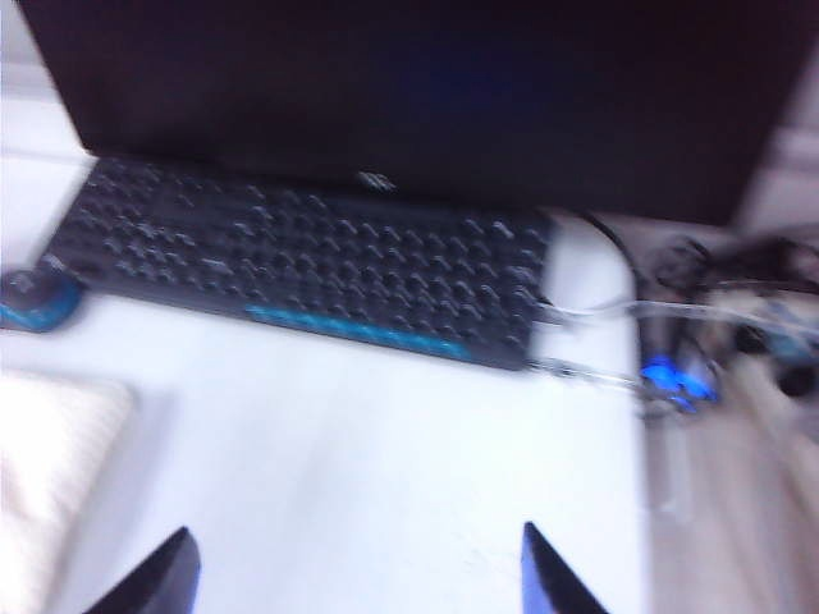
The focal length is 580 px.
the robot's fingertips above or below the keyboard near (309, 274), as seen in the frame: Below.
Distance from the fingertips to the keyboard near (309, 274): 40 centimeters.
